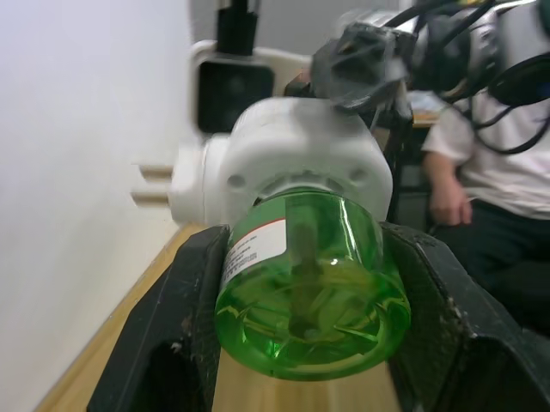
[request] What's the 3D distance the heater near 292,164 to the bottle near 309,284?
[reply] about 4.1 centimeters
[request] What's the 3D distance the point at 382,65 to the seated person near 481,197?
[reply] about 96.8 centimeters
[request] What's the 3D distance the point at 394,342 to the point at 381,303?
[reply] about 1.2 centimeters
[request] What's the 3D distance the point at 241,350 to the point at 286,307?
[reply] about 1.6 centimeters
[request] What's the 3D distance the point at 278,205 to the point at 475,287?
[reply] about 4.5 centimeters
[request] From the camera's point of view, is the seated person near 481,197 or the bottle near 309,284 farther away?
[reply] the seated person
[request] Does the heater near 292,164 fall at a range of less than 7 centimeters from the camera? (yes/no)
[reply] no
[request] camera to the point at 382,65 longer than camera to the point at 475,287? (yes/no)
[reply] yes
